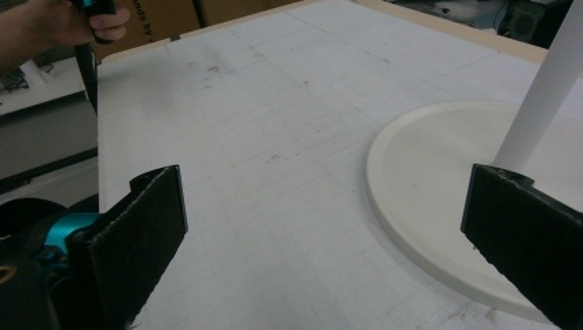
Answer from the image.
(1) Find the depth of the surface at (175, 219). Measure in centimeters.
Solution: About 8.8 cm
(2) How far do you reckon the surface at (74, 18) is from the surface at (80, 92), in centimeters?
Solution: About 209.5 cm
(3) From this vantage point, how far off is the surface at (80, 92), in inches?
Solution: About 81.8 in
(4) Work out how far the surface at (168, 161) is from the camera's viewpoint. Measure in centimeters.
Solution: About 30.1 cm
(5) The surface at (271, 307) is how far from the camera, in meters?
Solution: About 0.184 m
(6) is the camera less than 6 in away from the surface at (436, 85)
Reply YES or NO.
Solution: NO
